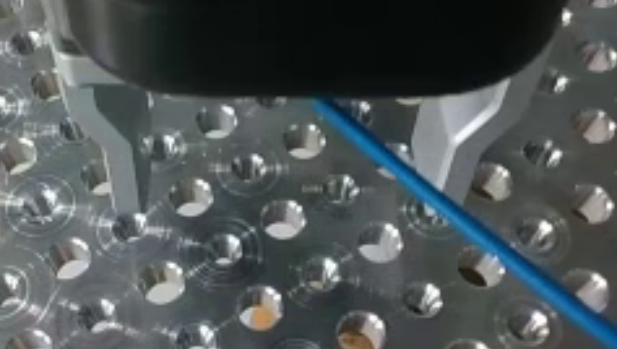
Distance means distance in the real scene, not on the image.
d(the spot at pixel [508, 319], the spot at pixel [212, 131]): 7.3 centimetres
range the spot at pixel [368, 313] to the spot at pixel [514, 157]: 4.9 centimetres
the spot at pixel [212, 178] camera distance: 17.0 centimetres
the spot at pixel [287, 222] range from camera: 16.6 centimetres
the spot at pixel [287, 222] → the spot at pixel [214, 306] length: 2.4 centimetres
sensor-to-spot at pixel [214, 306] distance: 15.6 centimetres
